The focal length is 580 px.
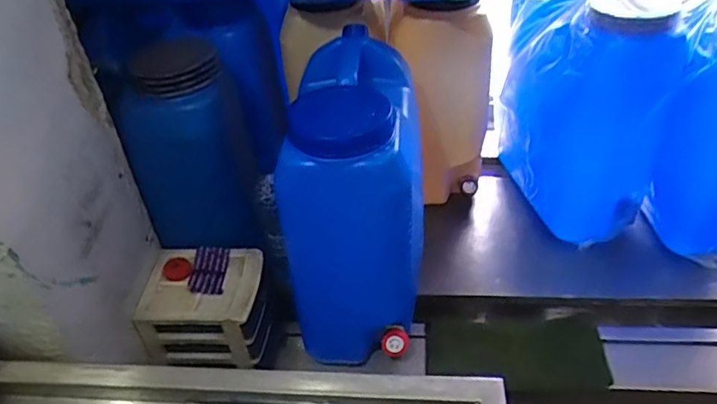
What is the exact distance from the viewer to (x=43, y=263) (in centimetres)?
63.3

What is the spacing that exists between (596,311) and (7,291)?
2.941ft

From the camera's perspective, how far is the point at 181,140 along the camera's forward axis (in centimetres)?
82.7

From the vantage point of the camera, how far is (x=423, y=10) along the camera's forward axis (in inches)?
37.52

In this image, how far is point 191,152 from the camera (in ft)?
2.75

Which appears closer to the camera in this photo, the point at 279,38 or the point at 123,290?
the point at 123,290

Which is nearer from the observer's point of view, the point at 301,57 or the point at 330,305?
the point at 330,305

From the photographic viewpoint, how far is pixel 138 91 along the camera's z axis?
31.55 inches

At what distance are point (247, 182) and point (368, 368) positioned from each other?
36.0 centimetres

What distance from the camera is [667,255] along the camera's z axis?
106.7 cm

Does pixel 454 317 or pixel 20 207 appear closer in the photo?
pixel 20 207

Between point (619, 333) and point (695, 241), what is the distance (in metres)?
0.43

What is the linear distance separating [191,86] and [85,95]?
14.1cm

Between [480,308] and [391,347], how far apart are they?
0.22m

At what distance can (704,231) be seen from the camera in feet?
4.04

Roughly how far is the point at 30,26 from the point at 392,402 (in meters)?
0.55

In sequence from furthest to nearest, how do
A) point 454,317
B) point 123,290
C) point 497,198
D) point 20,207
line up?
point 497,198, point 454,317, point 123,290, point 20,207

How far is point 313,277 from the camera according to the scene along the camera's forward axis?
0.84 meters

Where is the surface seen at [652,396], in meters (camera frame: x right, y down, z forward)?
(0.450, 0.299, 0.888)

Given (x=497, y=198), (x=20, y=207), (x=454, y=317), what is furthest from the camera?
(x=497, y=198)

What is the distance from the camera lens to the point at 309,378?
24.09 inches

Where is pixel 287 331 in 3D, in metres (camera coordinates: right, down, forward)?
(-0.118, 0.216, 0.969)

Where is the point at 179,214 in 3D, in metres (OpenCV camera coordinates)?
(-0.277, 0.020, 0.898)
